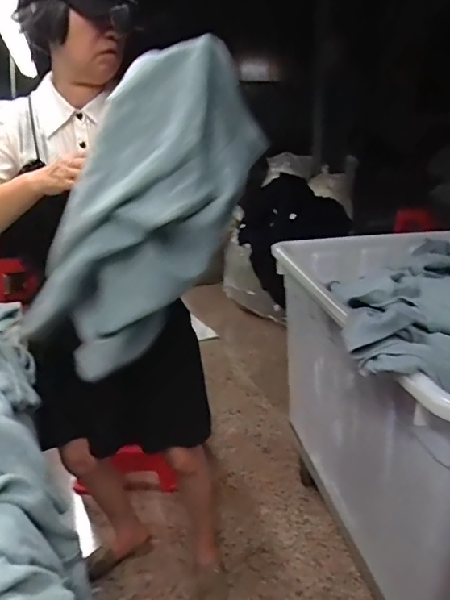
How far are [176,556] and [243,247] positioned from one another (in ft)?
5.632

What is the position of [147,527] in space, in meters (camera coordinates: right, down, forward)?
(-0.247, 0.720, 1.468)

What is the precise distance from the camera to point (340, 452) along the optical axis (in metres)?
1.091

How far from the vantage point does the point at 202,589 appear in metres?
1.267

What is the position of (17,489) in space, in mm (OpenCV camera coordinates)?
(-283, 259, 631)

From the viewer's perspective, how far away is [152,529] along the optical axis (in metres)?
1.478

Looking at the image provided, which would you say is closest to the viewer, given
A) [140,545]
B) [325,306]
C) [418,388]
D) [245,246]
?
[418,388]

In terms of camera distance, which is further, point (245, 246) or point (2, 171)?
point (245, 246)

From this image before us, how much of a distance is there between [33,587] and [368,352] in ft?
1.925

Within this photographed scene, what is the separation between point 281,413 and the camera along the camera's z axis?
1.940 m

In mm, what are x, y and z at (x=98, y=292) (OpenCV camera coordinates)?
(-198, -12, 724)

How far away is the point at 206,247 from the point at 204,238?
0.058ft

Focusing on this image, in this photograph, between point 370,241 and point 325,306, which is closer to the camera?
point 325,306

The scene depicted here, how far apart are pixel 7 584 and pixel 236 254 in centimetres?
240.3

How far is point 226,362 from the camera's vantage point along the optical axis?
241.5 centimetres

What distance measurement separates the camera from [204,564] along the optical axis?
4.382 ft

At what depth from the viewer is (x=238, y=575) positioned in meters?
1.317

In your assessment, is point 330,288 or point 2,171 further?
point 330,288

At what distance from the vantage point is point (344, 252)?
145.8 cm

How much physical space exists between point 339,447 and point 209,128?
0.796 m

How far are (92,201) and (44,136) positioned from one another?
0.351 metres

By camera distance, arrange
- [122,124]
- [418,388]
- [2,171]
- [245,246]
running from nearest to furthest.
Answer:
[122,124] < [418,388] < [2,171] < [245,246]

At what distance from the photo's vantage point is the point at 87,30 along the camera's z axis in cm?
78.4
